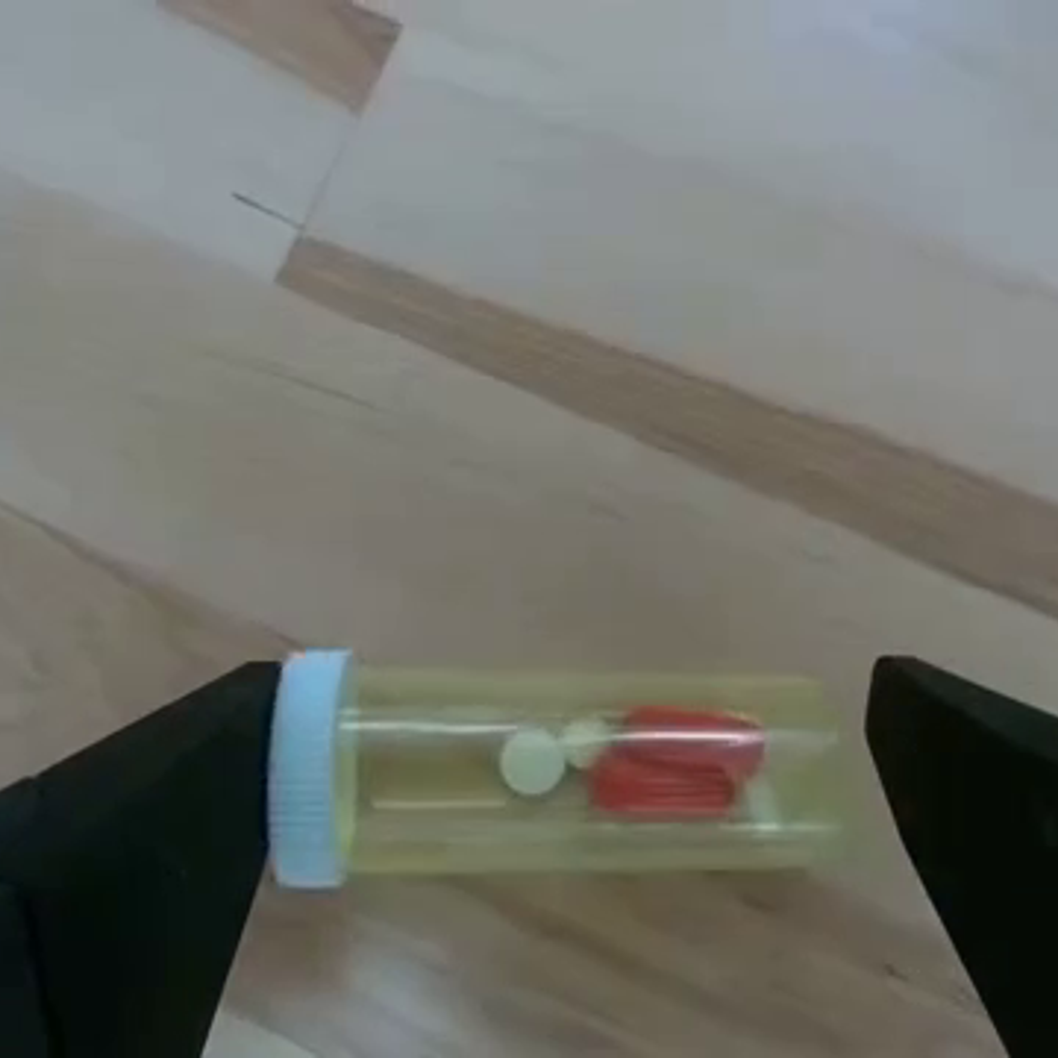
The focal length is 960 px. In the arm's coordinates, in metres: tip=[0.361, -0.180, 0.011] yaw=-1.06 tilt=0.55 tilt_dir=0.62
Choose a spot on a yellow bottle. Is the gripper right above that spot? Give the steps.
Yellow bottle: at (553, 777)
Going straight down, the gripper lands at: (589, 705)
Offset right in the picture ≈ -0.004 m
Offset up in the picture ≈ -0.008 m
Picture right, in the arm's axes = (cos(yaw), sin(yaw)) = (cos(-1.06), sin(-1.06)) = (0.489, -0.872)
Picture up, in the arm's axes = (-sin(yaw), cos(yaw)) = (0.872, 0.489)
Move = offset right × picture right + offset up × picture up = -0.004 × (0.489, -0.872) + (-0.008) × (0.872, 0.489) = (-0.009, 0.000) m
Goal = tip + move = (0.361, -0.180) + (-0.009, 0.000) = (0.352, -0.180) m
Length of the move = √((-0.009)² + 0.000²) = 0.009 m
Lined up (within 0.02 m)? 0.009 < 0.02, so yes
